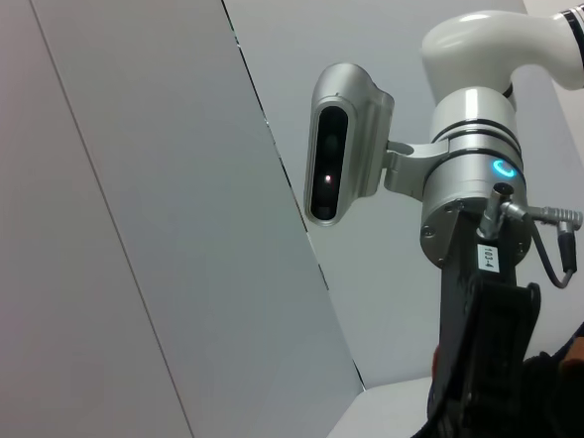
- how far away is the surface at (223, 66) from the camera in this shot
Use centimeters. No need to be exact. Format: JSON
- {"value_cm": 91}
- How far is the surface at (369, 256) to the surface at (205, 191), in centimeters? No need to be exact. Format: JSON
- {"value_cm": 30}
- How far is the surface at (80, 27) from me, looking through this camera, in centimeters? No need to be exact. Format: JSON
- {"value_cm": 67}
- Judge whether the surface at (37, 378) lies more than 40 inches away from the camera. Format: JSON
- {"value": false}
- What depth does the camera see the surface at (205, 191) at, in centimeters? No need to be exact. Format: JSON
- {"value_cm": 78}
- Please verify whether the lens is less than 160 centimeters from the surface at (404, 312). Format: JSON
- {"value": true}
